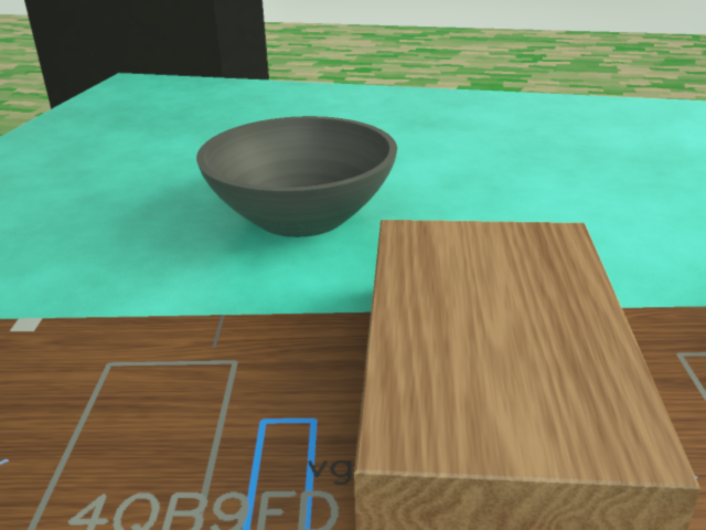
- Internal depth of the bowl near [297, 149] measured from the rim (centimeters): 3.9
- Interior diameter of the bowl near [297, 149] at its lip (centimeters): 10.5
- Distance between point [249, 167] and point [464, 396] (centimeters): 25.8
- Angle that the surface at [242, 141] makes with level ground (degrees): 68
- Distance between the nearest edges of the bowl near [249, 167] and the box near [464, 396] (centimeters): 3.9
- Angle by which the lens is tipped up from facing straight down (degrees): 59
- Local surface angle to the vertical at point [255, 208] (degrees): 30
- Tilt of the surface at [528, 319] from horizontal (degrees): 0
